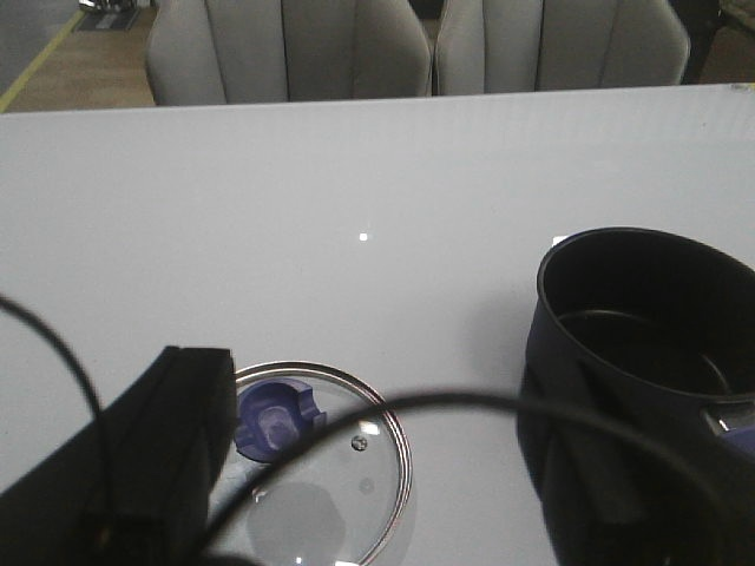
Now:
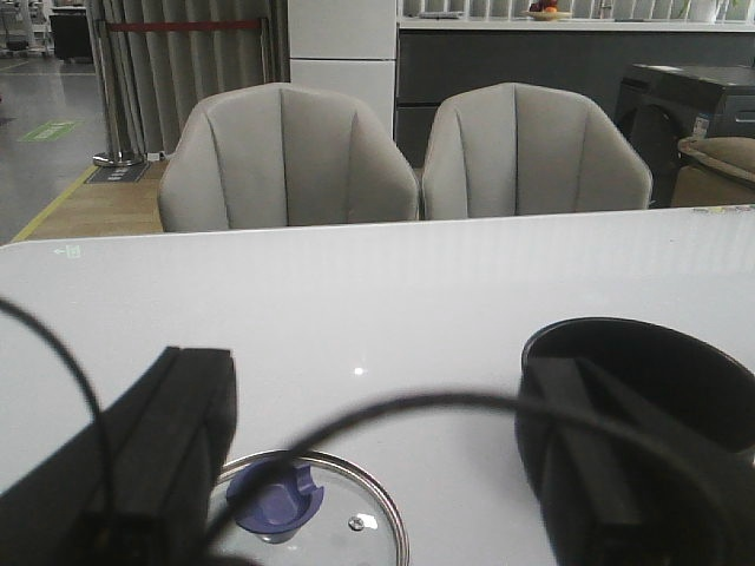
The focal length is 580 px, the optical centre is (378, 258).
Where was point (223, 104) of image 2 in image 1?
out of view
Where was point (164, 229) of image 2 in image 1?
[153, 95]
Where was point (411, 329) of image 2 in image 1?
[419, 226]
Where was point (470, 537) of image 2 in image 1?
[472, 453]
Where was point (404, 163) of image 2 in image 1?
[415, 24]
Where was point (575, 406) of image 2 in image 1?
on the gripper
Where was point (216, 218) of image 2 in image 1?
[210, 86]
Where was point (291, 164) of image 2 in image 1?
[291, 23]
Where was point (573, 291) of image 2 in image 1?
[595, 183]
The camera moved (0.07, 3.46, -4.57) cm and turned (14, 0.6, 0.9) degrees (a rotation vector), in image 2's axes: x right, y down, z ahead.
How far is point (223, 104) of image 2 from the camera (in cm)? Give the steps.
In image 1: out of view, so can't triangulate
Depth ≈ 108.7 cm
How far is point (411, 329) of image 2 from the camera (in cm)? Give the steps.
In image 1: (419, 226)
Lens distortion: small
Corrected for the turn = (419, 226) rotated by (-14, -0.6, -0.9) degrees = (414, 368)
Shift in y = 368 − 329 = 39 px
Pixels from centre = 368 − 258 = 110 px
Depth = (focal length × move down − pixels from centre × move ahead) / shift = (580 × 3.46 − 110 × (-4.57)) / 39 = (2006.8 − (-502.7)) / 39 = 2509.5 / 39 = 64.3 cm
